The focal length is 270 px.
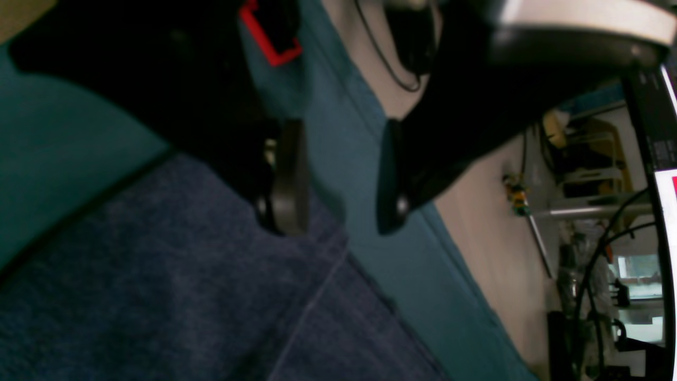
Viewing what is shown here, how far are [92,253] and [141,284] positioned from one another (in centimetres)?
2.1

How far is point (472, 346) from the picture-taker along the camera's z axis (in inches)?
12.41

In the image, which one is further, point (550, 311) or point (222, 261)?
point (550, 311)

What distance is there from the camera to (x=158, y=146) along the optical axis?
13.0 centimetres

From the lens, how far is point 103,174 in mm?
115

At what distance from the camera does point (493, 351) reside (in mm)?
345

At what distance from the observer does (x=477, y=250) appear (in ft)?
1.265

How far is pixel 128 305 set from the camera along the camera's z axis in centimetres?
11.2

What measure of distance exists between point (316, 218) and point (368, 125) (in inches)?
4.43

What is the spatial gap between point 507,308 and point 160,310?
1.466ft

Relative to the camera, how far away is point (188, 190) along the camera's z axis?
132mm

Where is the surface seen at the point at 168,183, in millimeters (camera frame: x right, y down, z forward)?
(-76, -3, 126)

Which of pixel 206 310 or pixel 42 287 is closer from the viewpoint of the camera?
pixel 42 287

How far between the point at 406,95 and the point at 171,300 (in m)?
0.299

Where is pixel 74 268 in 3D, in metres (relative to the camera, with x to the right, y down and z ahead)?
(-0.094, 0.028, 0.102)

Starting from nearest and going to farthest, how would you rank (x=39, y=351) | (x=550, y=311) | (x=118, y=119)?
(x=39, y=351), (x=118, y=119), (x=550, y=311)

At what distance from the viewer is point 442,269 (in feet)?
1.004

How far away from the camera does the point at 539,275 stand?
0.551 m

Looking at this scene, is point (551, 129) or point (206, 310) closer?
point (206, 310)

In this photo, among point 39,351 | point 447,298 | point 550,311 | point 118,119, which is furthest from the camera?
point 550,311

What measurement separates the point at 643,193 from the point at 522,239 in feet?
0.830

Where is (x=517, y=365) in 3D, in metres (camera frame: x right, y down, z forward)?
(0.233, 0.229, 0.374)

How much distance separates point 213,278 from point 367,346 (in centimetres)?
13.0
